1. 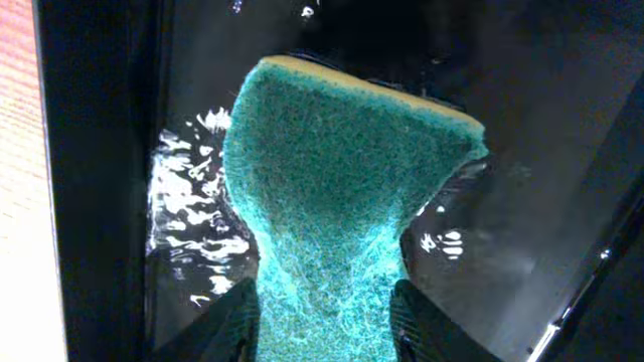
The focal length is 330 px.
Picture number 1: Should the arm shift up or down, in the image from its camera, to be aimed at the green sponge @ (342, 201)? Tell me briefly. Up, in its own frame.
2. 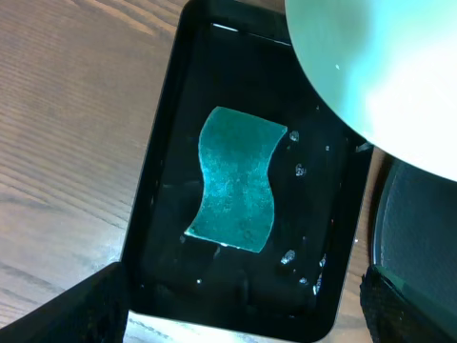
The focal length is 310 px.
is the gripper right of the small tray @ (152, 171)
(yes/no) yes
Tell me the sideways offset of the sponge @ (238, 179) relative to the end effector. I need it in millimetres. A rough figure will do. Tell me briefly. For the sponge @ (238, 179): 6 millimetres to the left.
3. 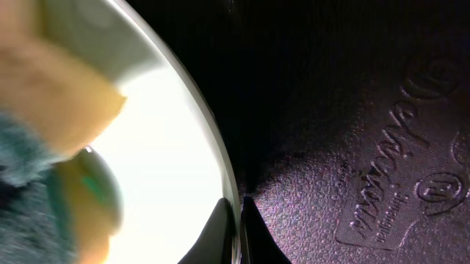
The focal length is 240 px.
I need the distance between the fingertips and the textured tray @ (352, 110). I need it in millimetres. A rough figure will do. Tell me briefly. About 60 millimetres straight-line.
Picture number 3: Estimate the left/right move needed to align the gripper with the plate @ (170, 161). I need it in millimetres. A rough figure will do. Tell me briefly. About 25 millimetres to the left.
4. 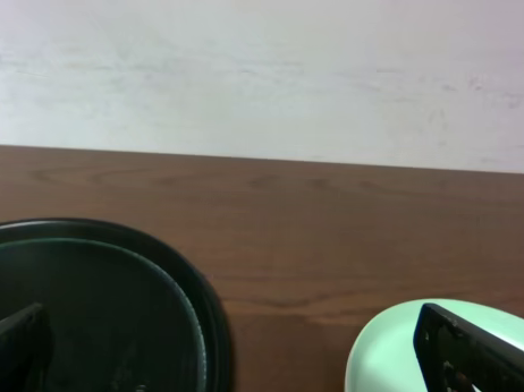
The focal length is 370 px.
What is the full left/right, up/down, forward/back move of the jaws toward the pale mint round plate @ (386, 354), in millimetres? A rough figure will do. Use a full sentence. That's 116 millimetres to the right, 143 millimetres down and 129 millimetres forward.
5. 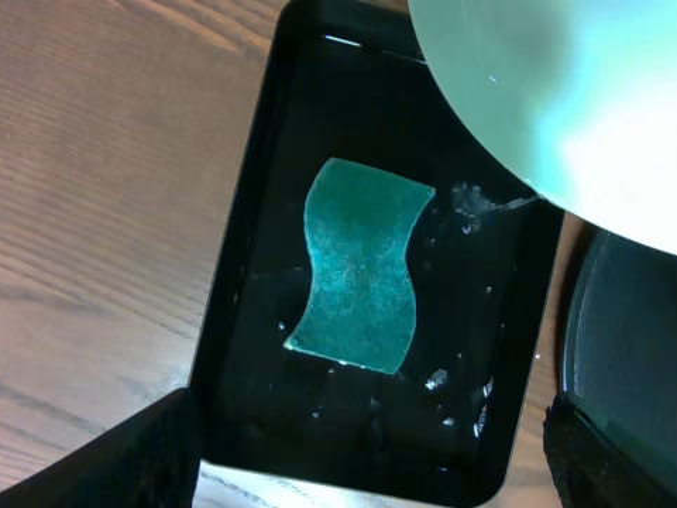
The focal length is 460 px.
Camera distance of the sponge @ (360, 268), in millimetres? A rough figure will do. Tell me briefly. It's about 289 millimetres away.
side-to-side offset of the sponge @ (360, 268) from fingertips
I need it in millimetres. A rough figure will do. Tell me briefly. Should be 8 millimetres to the left.
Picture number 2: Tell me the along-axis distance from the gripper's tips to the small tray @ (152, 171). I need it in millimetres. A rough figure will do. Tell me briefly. Around 177 millimetres to go.
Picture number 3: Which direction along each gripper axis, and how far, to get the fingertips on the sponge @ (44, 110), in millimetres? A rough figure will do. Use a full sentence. The sponge @ (44, 110) is 74 millimetres to the left, 40 millimetres up and 15 millimetres forward.
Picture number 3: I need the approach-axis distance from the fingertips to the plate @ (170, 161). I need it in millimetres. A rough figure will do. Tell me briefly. 11 millimetres in the pointing direction.
